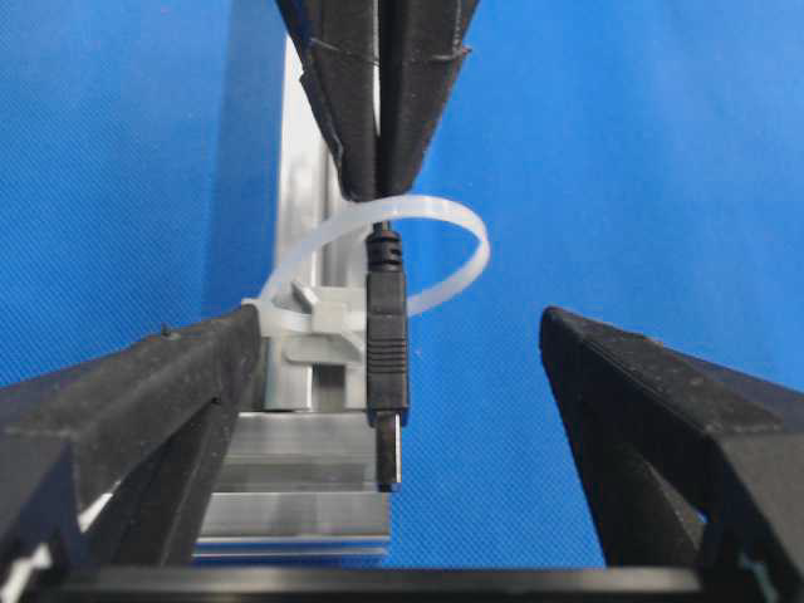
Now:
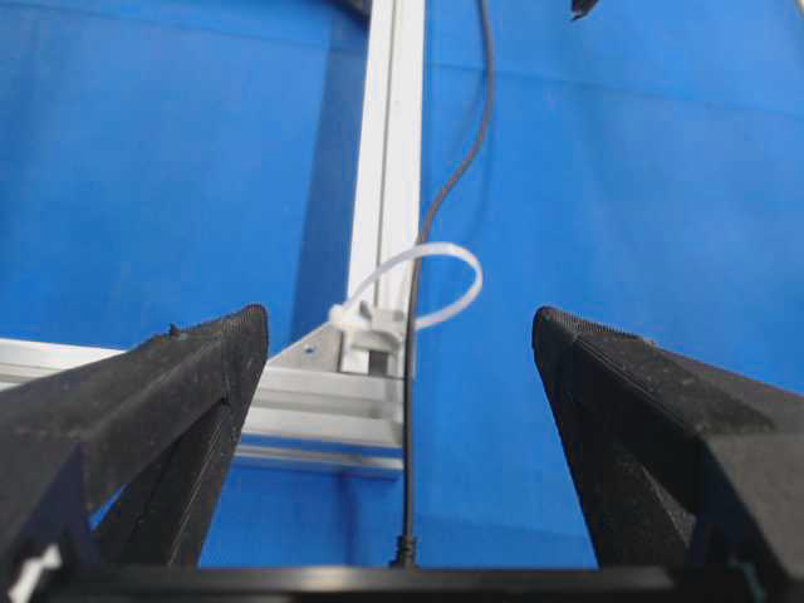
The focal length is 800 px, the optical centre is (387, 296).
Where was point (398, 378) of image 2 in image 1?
[367, 409]
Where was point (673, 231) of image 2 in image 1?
[787, 84]
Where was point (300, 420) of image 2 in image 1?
hidden
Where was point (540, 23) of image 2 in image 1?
out of view
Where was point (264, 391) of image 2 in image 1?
hidden
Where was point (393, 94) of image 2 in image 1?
out of view
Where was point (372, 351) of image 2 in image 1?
[318, 366]
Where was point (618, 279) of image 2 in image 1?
[710, 171]
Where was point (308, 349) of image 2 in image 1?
hidden
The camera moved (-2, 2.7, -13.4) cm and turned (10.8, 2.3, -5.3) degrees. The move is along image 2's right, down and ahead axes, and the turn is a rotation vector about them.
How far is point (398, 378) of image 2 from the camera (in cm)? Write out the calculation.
Same point in image 1: (367, 409)
Lens distortion: small
With the camera's turn undone = (367, 409) rotated by (-10.8, -2.3, 5.3) degrees = (315, 565)
Disparity in y = 565 - 378 = 187 px
Pixels from centre = 565 - 296 = 269 px
Depth = (focal length * move down - pixels from centre * move ahead) / disparity = (800 * 2.7 - 269 * (-13.4)) / 187 = (2160 - (-3604.6)) / 187 = 5764.6 / 187 = 30.8 cm
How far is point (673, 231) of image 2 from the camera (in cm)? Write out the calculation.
Same point in image 1: (787, 84)
Lens distortion: small
With the camera's turn undone = (787, 84) rotated by (-10.8, -2.3, 5.3) degrees = (748, 276)
Disparity in x = 748 - 673 = 75 px
Pixels from centre = 748 - 387 = 361 px
Depth = (focal length * move right - pixels from centre * move ahead) / disparity = (800 * (-2) - 361 * (-13.4)) / 75 = (-1600 - (-4837.4)) / 75 = 3237.4 / 75 = 43.2 cm
